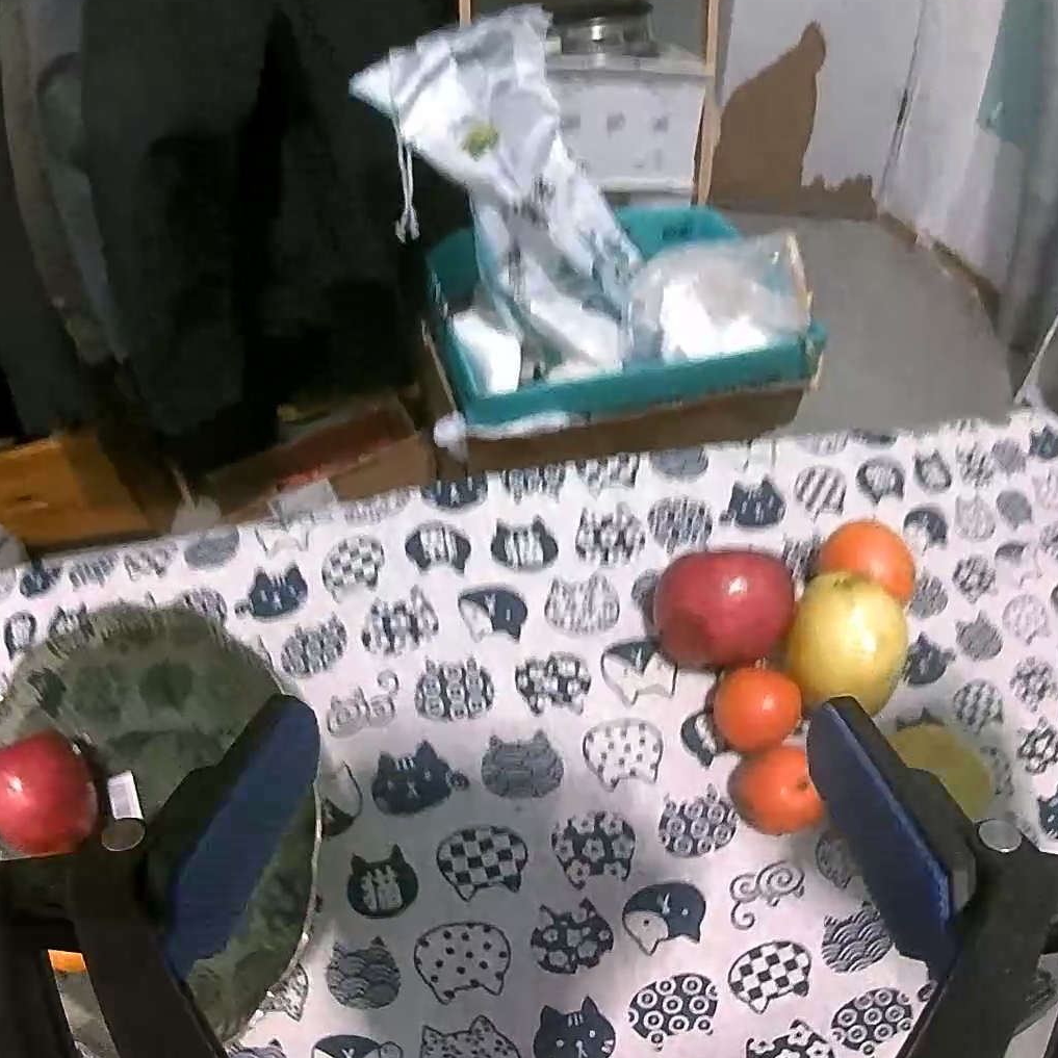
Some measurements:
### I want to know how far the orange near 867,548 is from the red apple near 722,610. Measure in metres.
0.108 m

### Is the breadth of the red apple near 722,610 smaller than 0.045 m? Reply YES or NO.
NO

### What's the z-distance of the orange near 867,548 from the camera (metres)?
0.338 m

